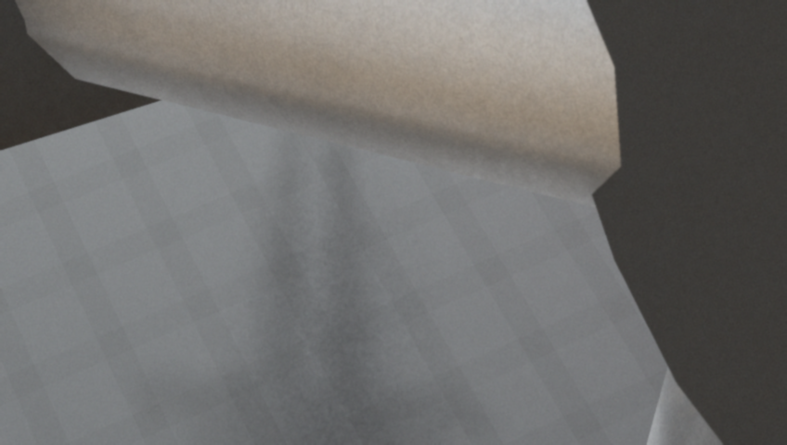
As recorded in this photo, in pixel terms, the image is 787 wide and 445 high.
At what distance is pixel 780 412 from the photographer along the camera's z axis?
243mm

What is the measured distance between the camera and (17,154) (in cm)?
72.4

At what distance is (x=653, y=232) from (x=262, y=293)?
435 mm

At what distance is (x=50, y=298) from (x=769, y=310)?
49.1cm

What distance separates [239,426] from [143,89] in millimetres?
302

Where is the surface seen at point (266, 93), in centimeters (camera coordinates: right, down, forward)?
(-2.3, -2.4, 33.7)

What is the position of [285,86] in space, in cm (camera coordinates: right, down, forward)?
(-1.9, -2.4, 32.9)

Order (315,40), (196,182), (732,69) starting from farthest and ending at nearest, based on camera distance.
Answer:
(196,182) → (315,40) → (732,69)

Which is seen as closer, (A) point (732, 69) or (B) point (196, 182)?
(A) point (732, 69)

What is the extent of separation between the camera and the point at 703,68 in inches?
9.04

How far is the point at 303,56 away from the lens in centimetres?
31.9

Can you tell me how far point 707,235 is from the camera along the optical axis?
0.812 ft

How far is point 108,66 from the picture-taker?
1.248ft

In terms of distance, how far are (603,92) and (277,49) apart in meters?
0.077

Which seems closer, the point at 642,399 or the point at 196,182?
the point at 642,399

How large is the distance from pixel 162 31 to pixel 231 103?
0.019 meters

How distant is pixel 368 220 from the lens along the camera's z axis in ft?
2.328

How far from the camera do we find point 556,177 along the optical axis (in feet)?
0.963

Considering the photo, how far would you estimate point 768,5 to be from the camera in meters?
0.205

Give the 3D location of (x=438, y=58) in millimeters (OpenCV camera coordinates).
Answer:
(7, -26, 291)

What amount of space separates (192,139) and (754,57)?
528 mm

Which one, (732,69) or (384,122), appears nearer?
(732,69)

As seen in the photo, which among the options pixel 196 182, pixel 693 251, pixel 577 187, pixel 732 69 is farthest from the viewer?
pixel 196 182
